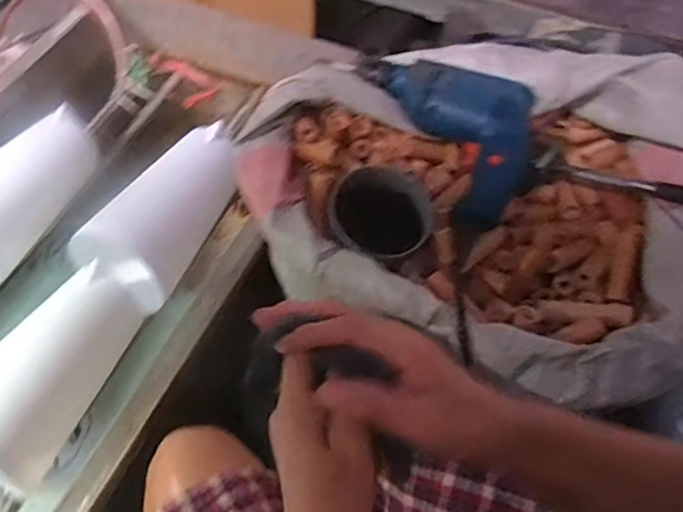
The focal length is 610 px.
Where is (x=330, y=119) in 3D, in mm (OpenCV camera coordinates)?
(-17, -152, 702)

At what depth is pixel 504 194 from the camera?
0.686 meters

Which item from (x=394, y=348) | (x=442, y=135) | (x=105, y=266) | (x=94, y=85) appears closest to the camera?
(x=394, y=348)

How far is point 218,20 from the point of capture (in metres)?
0.933

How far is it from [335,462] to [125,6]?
0.866 metres

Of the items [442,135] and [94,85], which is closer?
[442,135]

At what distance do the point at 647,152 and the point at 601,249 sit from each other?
108mm

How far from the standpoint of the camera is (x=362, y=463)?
0.333 meters

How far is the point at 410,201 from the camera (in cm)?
66.4

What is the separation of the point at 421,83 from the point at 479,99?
0.214 ft

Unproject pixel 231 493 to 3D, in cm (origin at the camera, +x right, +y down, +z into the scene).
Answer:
(-8.8, 18.6, 46.2)

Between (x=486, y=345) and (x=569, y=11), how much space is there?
0.408 metres

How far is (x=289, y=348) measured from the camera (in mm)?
337

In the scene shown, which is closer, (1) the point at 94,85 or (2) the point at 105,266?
(2) the point at 105,266

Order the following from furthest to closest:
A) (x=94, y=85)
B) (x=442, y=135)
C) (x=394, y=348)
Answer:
(x=94, y=85) → (x=442, y=135) → (x=394, y=348)

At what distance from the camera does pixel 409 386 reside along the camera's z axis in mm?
345

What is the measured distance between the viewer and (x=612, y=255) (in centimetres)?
69.1

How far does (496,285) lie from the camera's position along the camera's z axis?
0.647 meters

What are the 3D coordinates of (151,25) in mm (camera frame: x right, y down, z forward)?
(-308, -369, 955)

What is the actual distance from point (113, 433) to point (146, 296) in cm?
16.2

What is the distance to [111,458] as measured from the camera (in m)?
0.533

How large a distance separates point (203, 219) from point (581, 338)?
42.4cm

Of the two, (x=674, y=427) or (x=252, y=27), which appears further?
(x=252, y=27)
